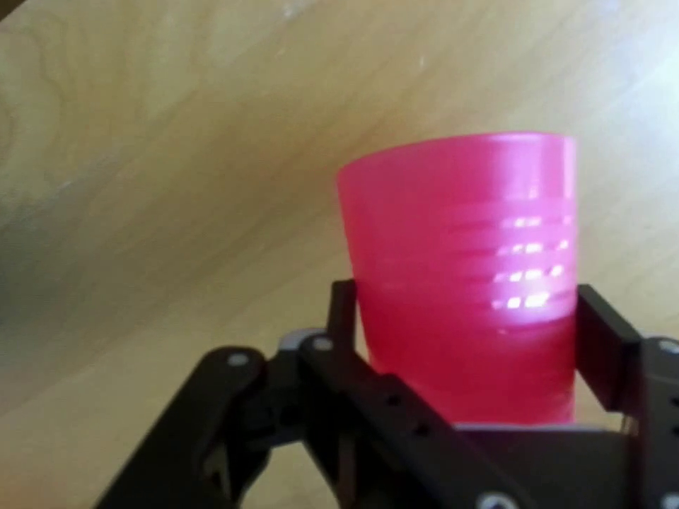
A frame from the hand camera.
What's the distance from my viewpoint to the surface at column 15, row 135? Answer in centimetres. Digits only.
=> 24.6
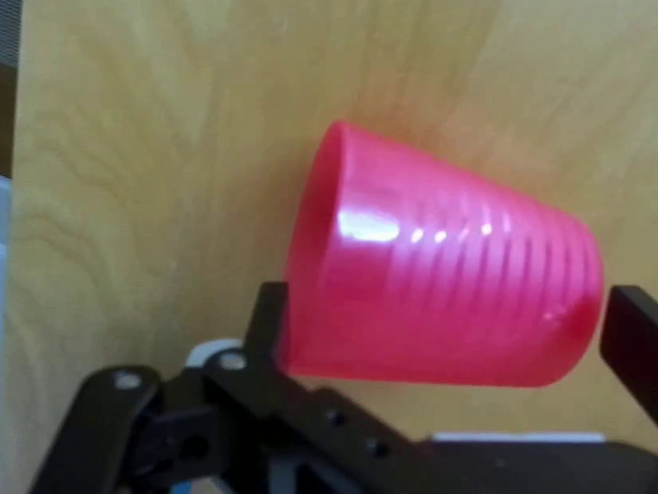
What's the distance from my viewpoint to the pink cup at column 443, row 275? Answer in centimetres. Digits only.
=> 15.2
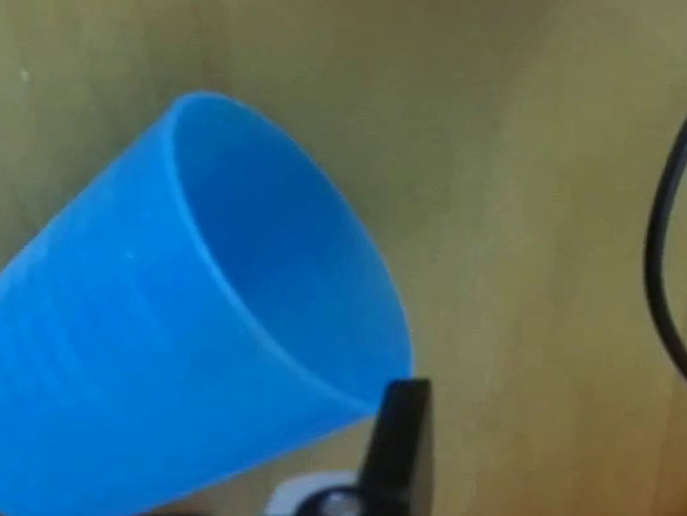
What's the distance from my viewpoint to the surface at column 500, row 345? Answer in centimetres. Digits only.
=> 26.8
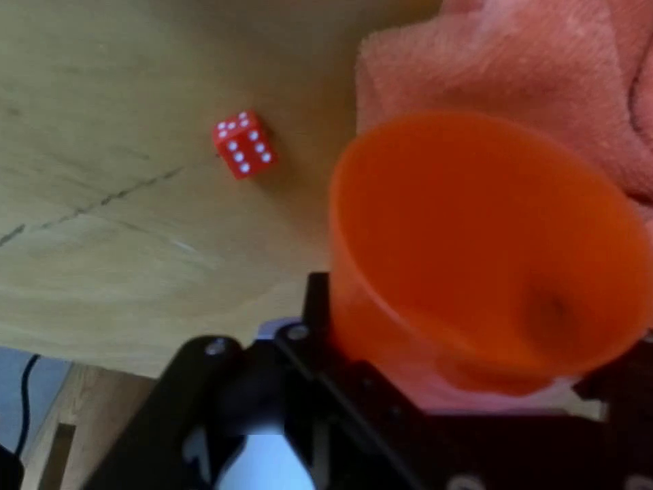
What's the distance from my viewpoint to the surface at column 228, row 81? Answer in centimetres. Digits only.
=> 15.6
